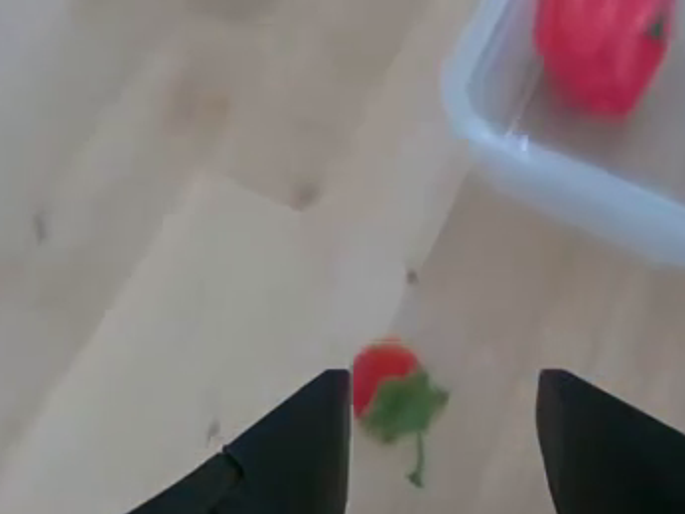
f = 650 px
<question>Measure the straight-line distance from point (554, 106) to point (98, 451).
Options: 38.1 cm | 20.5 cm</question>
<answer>20.5 cm</answer>
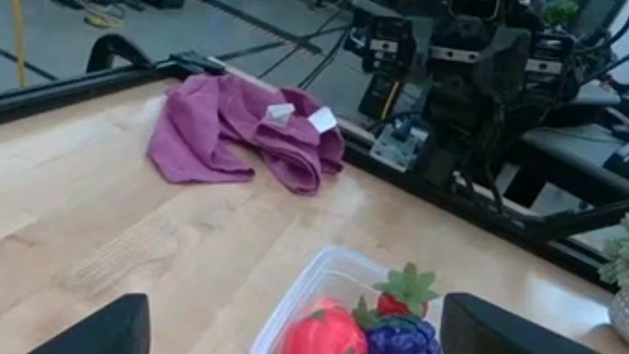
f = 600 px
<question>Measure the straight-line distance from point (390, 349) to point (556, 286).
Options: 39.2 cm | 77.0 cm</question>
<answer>39.2 cm</answer>
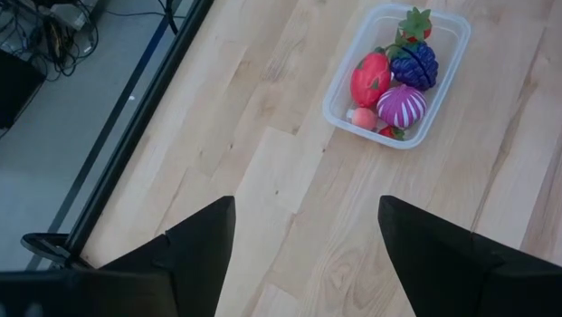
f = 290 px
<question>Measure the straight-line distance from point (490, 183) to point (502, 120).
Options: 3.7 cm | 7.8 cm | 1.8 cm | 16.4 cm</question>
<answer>7.8 cm</answer>
